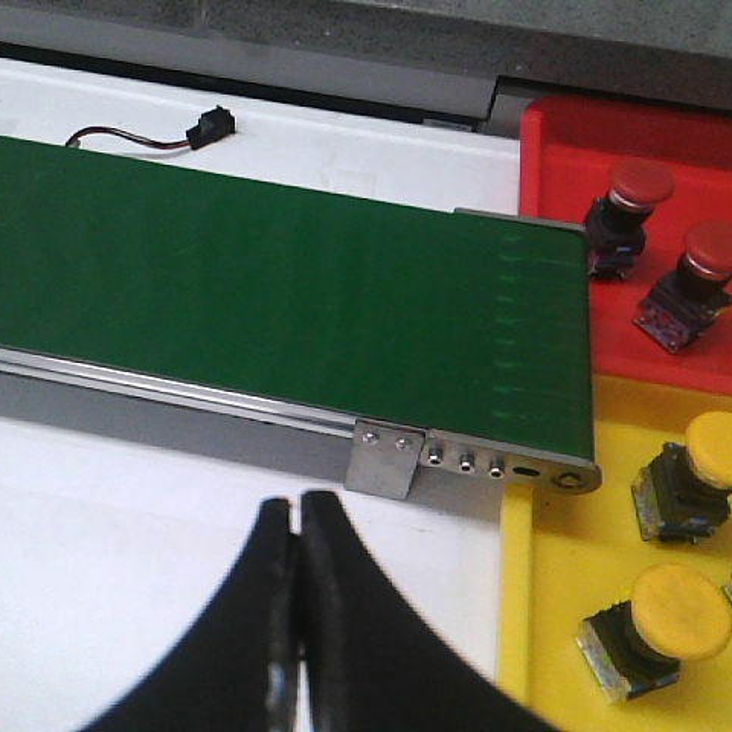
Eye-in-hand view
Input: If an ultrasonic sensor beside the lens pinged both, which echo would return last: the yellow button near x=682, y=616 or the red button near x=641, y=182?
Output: the red button
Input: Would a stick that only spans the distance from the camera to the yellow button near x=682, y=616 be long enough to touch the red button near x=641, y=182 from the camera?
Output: no
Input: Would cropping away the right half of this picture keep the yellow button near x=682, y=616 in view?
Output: no
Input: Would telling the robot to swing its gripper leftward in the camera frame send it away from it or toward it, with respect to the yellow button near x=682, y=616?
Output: away from it
